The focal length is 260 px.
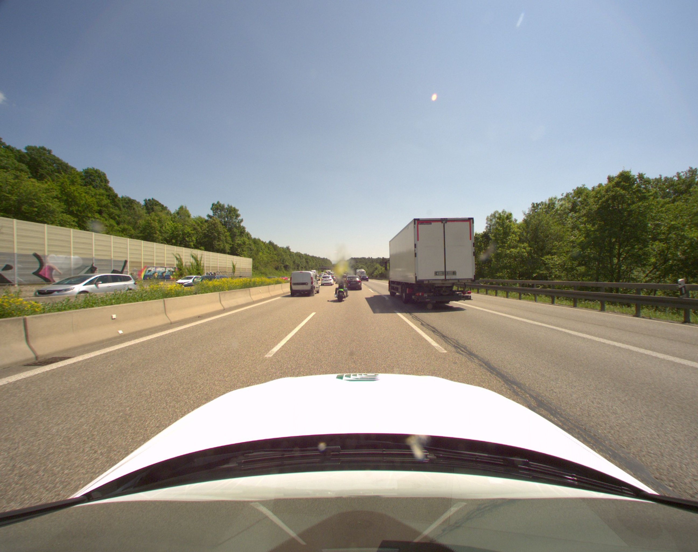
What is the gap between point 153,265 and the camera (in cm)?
3421

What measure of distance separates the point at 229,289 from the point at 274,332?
7665mm

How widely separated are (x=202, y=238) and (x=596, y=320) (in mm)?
62751

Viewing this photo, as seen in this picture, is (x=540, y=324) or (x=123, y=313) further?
(x=540, y=324)

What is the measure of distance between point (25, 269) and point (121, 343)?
25.3 m

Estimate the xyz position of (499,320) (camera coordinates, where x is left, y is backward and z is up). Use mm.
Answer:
(-4728, -8450, -1479)

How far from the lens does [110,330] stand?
21.2 ft

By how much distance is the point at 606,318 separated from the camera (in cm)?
852

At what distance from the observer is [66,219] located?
30.8 meters

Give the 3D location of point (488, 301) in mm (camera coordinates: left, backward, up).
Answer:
(-7562, -14681, -1476)

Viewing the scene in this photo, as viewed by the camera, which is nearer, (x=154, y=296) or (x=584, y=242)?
(x=154, y=296)

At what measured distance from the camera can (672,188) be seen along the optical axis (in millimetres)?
34715

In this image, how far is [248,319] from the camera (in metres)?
9.35

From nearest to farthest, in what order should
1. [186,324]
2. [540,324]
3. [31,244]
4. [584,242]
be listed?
[540,324], [186,324], [584,242], [31,244]

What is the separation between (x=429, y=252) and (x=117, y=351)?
32.9 ft

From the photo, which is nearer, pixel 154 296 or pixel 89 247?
pixel 154 296

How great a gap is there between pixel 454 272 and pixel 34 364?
11770 mm

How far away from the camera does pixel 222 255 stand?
53248mm

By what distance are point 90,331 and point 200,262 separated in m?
44.0

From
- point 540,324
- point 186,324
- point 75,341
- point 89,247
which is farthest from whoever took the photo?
point 89,247

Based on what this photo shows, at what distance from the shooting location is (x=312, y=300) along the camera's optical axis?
16343 millimetres

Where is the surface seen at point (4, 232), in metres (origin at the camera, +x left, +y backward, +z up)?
(25.93, -19.36, 3.04)

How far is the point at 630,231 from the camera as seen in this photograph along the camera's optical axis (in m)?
17.4
